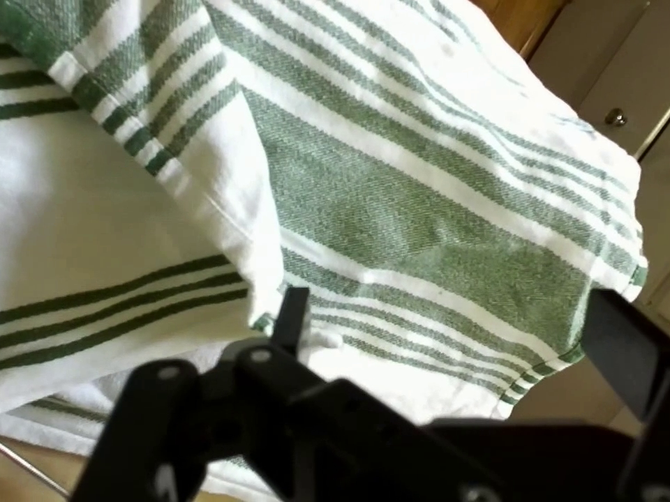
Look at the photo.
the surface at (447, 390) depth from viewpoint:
35 cm
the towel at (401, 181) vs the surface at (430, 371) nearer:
the towel at (401, 181)
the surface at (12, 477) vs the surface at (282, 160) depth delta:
4 cm
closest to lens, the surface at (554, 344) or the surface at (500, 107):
the surface at (500, 107)
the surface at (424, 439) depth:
8 cm
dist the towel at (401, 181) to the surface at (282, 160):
7 cm
